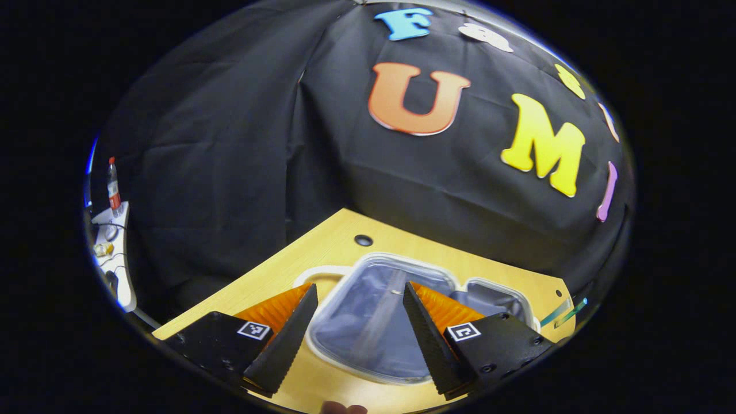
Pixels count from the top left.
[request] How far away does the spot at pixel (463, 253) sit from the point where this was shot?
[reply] approximately 51.3 cm
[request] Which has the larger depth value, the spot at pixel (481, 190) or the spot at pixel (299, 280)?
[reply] the spot at pixel (481, 190)
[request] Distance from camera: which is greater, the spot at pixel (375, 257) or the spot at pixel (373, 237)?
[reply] the spot at pixel (373, 237)
